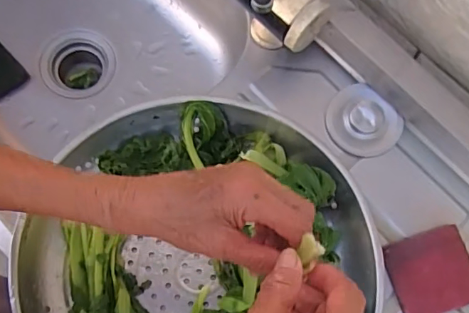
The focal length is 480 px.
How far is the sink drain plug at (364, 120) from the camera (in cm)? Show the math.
Opposite edges: (333, 98), (391, 148)
Real span ≈ 8.6 cm
Span in the image = √((391 - 333)² + (148 - 98)²) = 77 px
Depth = focal length · real span / span in the image = 480 · 8.6 / 77 = 53.6 cm
